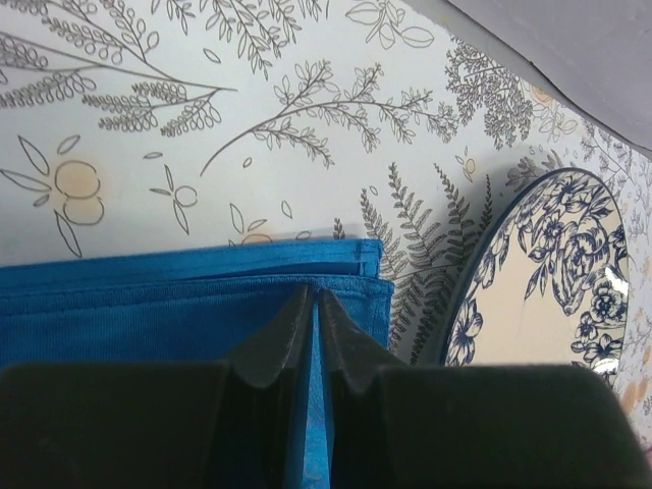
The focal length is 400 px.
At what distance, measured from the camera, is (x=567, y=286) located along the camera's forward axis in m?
0.265

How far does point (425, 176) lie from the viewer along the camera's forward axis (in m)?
0.184

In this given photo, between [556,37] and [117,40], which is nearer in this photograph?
[117,40]

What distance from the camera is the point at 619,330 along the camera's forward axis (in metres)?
0.291

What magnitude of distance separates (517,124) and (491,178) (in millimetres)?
38

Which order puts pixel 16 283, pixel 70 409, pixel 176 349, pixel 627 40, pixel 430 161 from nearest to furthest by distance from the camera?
1. pixel 70 409
2. pixel 16 283
3. pixel 176 349
4. pixel 430 161
5. pixel 627 40

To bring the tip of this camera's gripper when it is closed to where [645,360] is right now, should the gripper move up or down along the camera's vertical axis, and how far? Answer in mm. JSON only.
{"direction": "down", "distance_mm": 100}

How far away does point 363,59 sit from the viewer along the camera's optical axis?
0.156 meters

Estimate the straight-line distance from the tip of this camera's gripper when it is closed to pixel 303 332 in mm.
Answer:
41

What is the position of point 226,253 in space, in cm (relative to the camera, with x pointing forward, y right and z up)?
(13.2, -3.0, -0.2)

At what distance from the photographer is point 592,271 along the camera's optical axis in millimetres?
278

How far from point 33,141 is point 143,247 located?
0.038 m

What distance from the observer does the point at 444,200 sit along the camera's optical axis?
0.640 feet

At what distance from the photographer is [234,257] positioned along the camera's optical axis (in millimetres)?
133

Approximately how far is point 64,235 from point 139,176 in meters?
0.025

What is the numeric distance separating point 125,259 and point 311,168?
7.1 centimetres

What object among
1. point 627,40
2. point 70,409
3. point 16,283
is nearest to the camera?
point 70,409

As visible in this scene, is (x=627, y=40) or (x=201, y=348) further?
(x=627, y=40)

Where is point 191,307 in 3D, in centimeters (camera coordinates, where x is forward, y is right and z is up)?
(12.6, -4.0, -1.9)

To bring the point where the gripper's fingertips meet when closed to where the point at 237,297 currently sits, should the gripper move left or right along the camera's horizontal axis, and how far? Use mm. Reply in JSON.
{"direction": "left", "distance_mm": 26}

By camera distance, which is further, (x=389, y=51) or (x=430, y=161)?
(x=430, y=161)

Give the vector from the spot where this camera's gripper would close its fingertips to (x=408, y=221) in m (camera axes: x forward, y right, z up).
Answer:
(0.032, 0.042, 0.030)

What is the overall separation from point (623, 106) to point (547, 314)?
0.166 metres

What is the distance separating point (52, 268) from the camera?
105 millimetres

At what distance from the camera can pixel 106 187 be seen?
0.111m

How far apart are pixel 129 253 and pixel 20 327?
0.106 feet

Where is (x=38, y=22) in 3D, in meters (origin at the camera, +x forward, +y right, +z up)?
(0.098, -0.069, 0.056)
